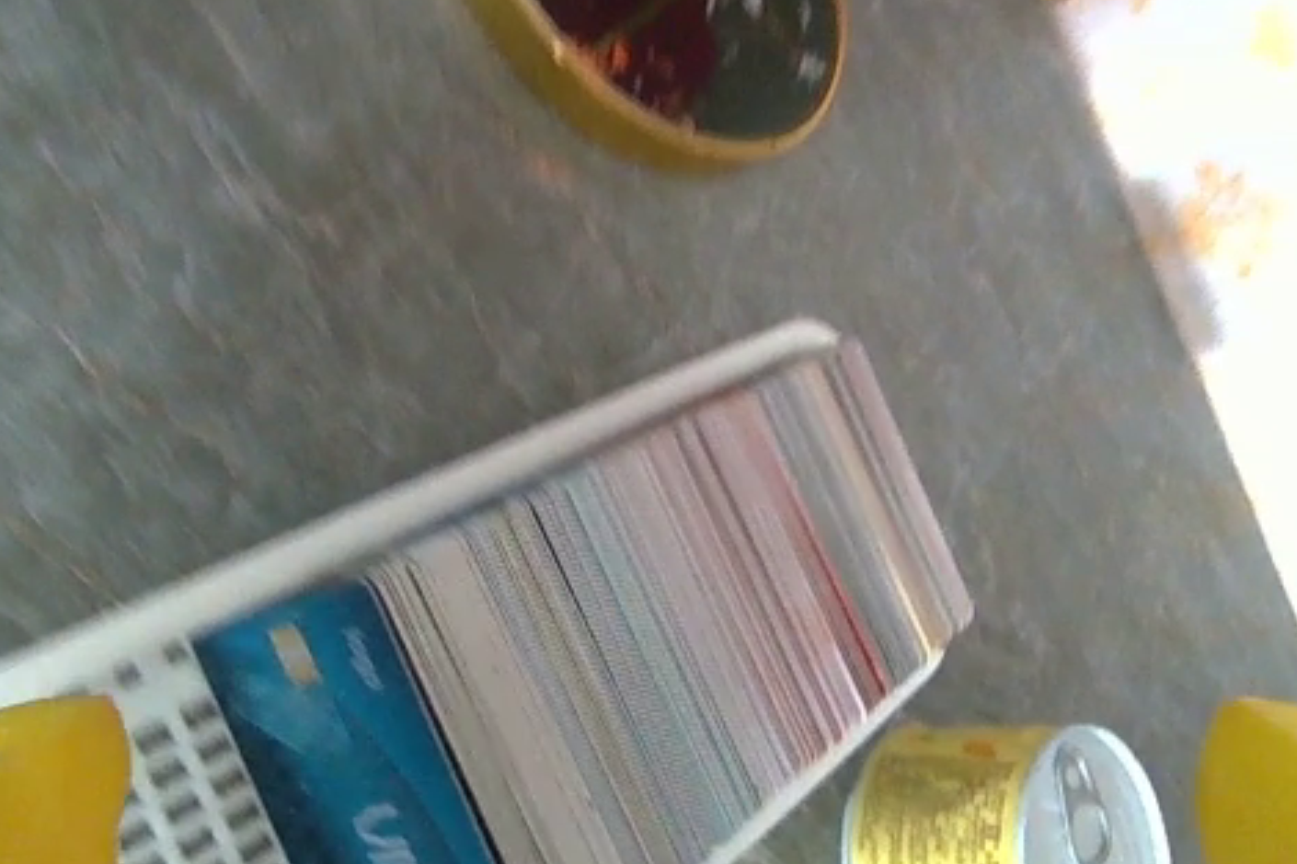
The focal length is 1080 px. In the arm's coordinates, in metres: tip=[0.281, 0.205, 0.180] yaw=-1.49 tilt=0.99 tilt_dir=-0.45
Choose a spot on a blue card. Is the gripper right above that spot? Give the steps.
Blue card: pixel (365, 796)
Where the gripper would land: (162, 743)
Offset right in the image ≈ 0.030 m
Offset up in the image ≈ -0.009 m
Image right, in the arm's axes = (cos(yaw), sin(yaw)) = (cos(-1.49), sin(-1.49)) = (0.081, -0.997)
Image up, in the arm's axes = (-sin(yaw), cos(yaw)) = (0.997, 0.081)
Move = offset right · image right + offset up · image up = 0.030 · (0.081, -0.997) + (-0.009) · (0.997, 0.081) = (-0.007, -0.031) m
New position = tip + move = (0.281, 0.205) + (-0.007, -0.031) = (0.274, 0.174) m
Length of the move = √((-0.007)² + (-0.031)²) = 0.032 m
Lined up (within 0.02 m)? 0.032 ≥ 0.02, so no
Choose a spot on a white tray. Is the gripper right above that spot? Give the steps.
White tray: pixel (572, 432)
Where the gripper would land: (162, 743)
Offset right in the image ≈ 0.070 m
Offset up in the image ≈ 0.069 m
Image right, in the arm's axes = (cos(yaw), sin(yaw)) = (cos(-1.49), sin(-1.49)) = (0.081, -0.997)
Image up, in the arm's axes = (-sin(yaw), cos(yaw)) = (0.997, 0.081)
Move = offset right · image right + offset up · image up = 0.070 · (0.081, -0.997) + 0.069 · (0.997, 0.081) = (0.074, -0.064) m
New position = tip + move = (0.281, 0.205) + (0.074, -0.064) = (0.355, 0.141) m
Length of the move = √(0.074² + (-0.064)²) = 0.098 m
Lined up (within 0.02 m)? 0.098 ≥ 0.02, so no
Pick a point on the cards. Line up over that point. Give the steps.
Cards: pixel (682, 575)
Where the gripper would land: (162, 743)
Offset right in the image ≈ 0.089 m
Offset up in the image ≈ 0.035 m
Image right, in the arm's axes = (cos(yaw), sin(yaw)) = (cos(-1.49), sin(-1.49)) = (0.081, -0.997)
Image up, in the arm's axes = (-sin(yaw), cos(yaw)) = (0.997, 0.081)
Move = offset right · image right + offset up · image up = 0.089 · (0.081, -0.997) + 0.035 · (0.997, 0.081) = (0.042, -0.086) m
New position = tip + move = (0.281, 0.205) + (0.042, -0.086) = (0.323, 0.119) m
Length of the move = √(0.042² + (-0.086)²) = 0.096 m
Lined up already (within 0.02 m)? 0.096 ≥ 0.02, so no
